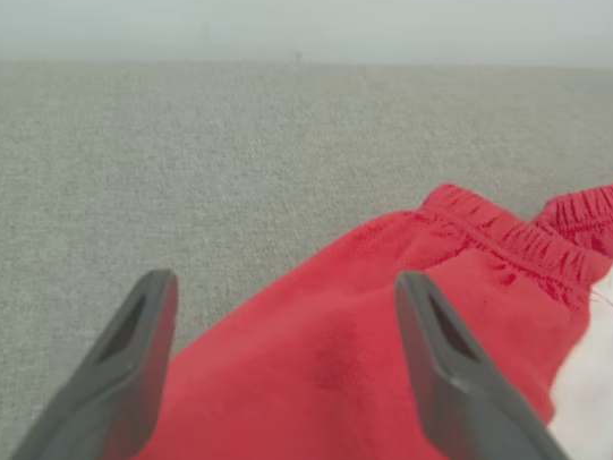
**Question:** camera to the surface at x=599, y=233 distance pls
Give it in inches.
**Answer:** 9.4 in

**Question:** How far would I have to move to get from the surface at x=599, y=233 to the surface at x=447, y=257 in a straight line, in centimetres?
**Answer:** 9.4 cm

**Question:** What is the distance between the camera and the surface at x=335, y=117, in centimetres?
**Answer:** 32.1 cm

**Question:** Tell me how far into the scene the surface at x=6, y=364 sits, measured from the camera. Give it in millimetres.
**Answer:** 181 mm

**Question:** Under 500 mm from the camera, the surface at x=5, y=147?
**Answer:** yes

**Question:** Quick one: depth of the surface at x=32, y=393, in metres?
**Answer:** 0.176 m

